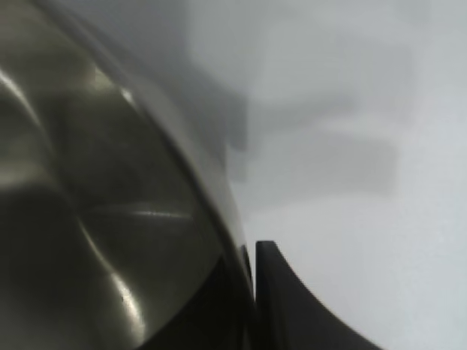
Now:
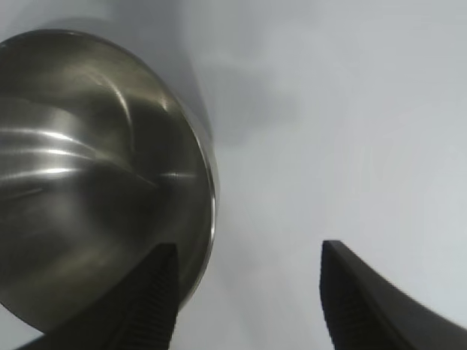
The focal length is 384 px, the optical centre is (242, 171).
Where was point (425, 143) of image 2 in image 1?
[441, 143]
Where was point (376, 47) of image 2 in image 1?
out of view
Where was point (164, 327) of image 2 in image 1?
on the gripper
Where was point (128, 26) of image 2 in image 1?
out of view
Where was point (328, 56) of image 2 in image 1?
out of view
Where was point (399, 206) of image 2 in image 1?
[390, 250]
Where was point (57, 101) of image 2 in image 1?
out of view
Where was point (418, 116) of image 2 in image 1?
[431, 94]
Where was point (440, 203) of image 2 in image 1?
[460, 247]
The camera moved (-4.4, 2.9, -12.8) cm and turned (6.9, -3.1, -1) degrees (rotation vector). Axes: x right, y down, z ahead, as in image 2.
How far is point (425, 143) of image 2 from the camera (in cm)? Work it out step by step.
In image 1: (441, 143)
Lens distortion: small
Corrected for the turn = (441, 143) rotated by (-6.9, 3.1, 1) degrees = (468, 193)
Disparity in y = 193 − 143 = 50 px
Pixels from centre = 193 − 171 = 22 px
Depth = (focal length × move down − pixels from centre × move ahead) ÷ disparity = (384 × 2.9 − 22 × (-12.8)) ÷ 50 = (1113.6 − (-281.6)) ÷ 50 = 1395.2 ÷ 50 = 27.9 cm
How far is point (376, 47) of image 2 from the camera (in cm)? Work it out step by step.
In image 1: out of view, so can't triangulate
Depth by eye ≈ 27.5 cm
